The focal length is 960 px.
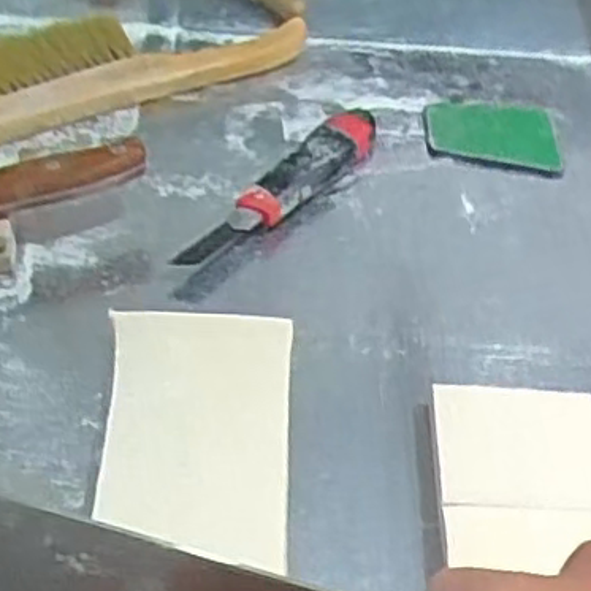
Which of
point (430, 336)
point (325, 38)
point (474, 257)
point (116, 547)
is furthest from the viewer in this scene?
point (325, 38)

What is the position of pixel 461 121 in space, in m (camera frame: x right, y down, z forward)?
(0.127, -0.132, 0.747)

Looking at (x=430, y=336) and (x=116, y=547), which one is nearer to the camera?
(x=116, y=547)

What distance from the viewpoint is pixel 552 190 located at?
2.266ft

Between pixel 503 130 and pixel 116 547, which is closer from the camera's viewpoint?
pixel 116 547

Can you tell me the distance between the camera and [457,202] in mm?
674

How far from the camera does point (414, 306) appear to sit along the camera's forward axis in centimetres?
59.6

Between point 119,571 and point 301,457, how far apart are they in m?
0.237

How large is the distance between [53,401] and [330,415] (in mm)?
151

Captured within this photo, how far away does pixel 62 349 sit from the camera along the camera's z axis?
545 mm

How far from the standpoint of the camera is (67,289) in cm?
58.0

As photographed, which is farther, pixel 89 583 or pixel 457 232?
pixel 457 232

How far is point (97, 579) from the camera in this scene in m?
0.273

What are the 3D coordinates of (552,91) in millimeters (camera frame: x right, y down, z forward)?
(207, -164, 791)

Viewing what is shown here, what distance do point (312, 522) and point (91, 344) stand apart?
16.8 cm

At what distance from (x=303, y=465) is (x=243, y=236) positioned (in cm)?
17.2

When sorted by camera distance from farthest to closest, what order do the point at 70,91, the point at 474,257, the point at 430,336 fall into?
1. the point at 70,91
2. the point at 474,257
3. the point at 430,336

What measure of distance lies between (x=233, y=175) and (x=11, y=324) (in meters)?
0.197

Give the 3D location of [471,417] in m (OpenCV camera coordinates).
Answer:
(0.092, 0.064, 0.501)

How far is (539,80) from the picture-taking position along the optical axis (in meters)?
0.806

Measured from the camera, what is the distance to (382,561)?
46.2 centimetres

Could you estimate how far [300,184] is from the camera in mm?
636

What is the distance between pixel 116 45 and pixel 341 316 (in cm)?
30.2
